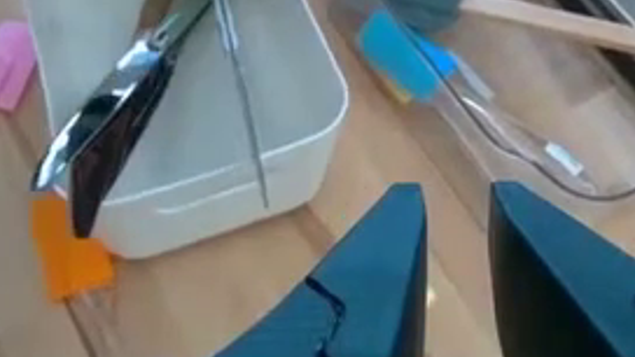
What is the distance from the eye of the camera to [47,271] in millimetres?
401

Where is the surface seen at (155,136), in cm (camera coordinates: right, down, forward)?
(-9.1, -2.5, 44.3)

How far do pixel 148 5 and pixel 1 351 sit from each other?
20.3 centimetres

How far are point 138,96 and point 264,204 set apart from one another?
0.083m

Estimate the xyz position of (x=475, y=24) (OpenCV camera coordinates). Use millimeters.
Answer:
(105, -103, 495)

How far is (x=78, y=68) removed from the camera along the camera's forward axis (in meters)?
0.457

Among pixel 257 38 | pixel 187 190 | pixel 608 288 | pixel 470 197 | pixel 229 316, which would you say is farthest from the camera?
pixel 257 38

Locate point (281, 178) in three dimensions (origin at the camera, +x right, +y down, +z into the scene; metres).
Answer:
(-0.017, -0.001, 0.383)

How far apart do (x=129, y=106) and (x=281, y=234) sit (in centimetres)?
10.6

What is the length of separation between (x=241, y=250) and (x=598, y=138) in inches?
8.93

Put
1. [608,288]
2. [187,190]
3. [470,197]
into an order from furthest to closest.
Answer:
[470,197] → [187,190] → [608,288]

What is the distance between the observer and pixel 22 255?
409mm

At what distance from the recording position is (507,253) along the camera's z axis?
96 mm

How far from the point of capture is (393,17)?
0.464 meters

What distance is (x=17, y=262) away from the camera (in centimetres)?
40.7

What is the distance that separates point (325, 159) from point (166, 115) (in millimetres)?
116

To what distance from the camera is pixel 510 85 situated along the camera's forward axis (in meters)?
0.474

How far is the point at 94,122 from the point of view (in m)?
0.357

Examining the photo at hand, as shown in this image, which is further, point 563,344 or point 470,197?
point 470,197

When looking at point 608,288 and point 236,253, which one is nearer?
point 608,288

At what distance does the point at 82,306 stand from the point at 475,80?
259mm

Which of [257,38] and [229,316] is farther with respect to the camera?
[257,38]

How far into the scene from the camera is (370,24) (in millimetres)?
466
